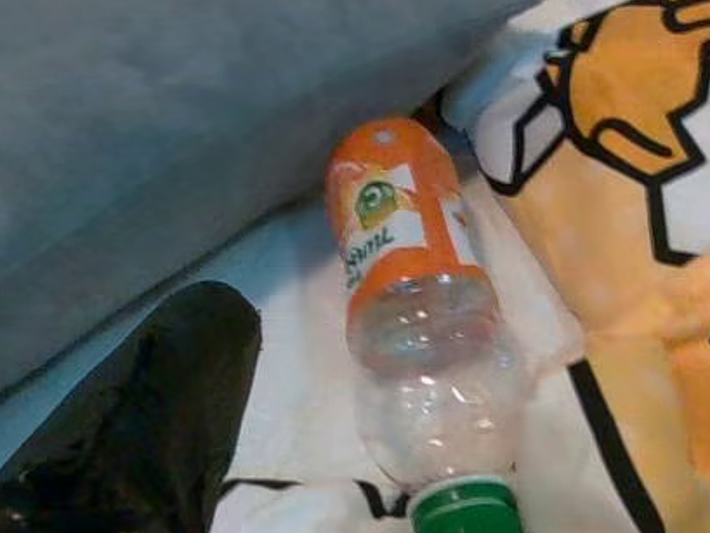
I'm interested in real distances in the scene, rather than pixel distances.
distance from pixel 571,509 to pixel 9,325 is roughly 19cm
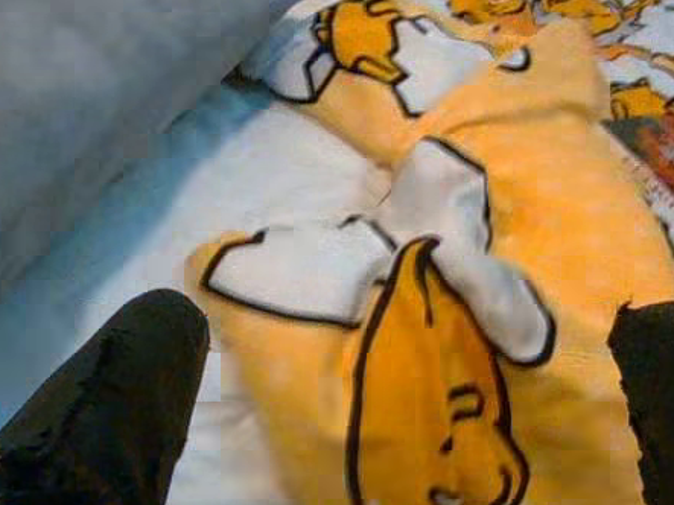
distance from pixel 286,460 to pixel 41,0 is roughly 25cm
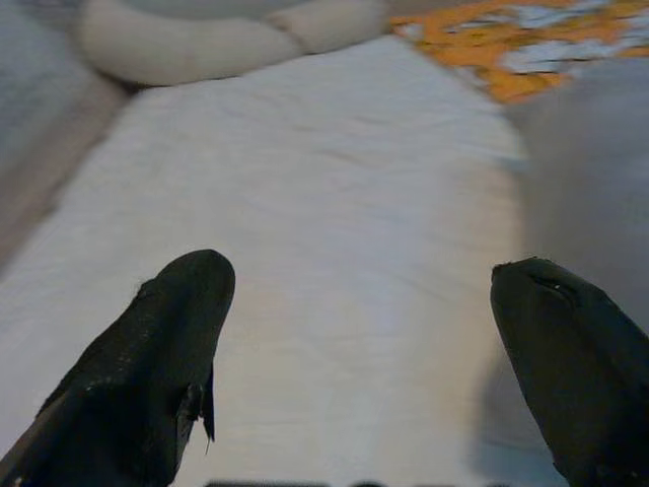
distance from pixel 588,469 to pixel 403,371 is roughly 27cm
